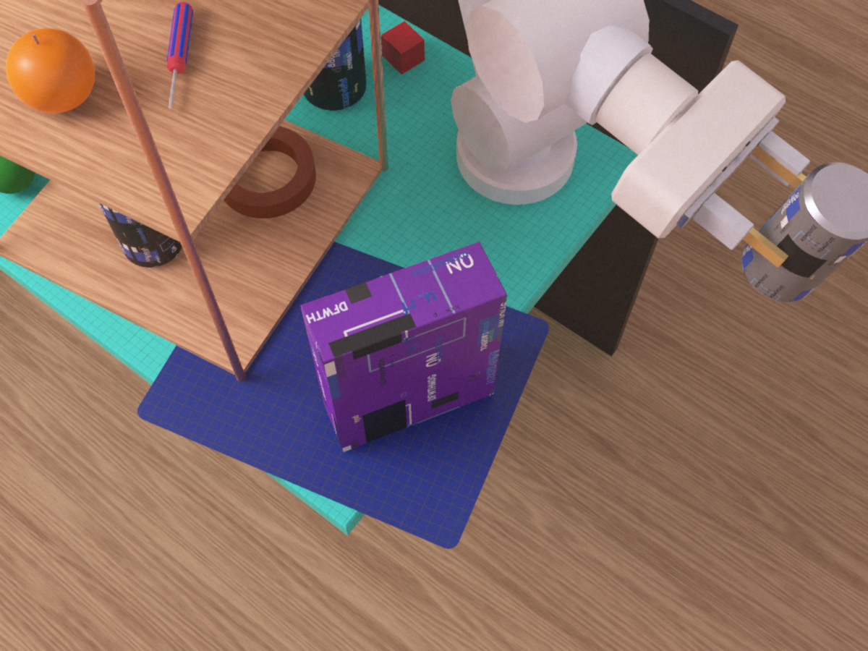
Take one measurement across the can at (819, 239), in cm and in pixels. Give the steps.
Actual size ≈ 6.4 cm
Endpoints: (783, 203), (842, 262)
Size in the image = sqrt((842 - 783)^2 + (262 - 203)^2) = 83 px
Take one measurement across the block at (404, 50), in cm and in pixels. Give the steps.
Actual size ≈ 5.2 cm
Endpoints: (391, 28), (414, 66)
Size in the image = sqrt((414 - 391)^2 + (66 - 28)^2) = 44 px
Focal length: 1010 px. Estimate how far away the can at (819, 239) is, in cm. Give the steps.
Depth = focal length * actual size / size in the image = 1010 * 6.4 / 83 = 77.9 cm
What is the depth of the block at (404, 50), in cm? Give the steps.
Depth = focal length * actual size / size in the image = 1010 * 5.2 / 44 = 119.4 cm
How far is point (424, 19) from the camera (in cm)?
146.1
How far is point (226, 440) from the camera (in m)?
1.008
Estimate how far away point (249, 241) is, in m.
1.107
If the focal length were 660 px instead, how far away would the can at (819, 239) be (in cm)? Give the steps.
Depth = focal length * actual size / size in the image = 660 * 6.4 / 83 = 50.9 cm
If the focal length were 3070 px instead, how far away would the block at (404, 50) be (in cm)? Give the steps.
Depth = focal length * actual size / size in the image = 3070 * 5.2 / 44 = 362.8 cm
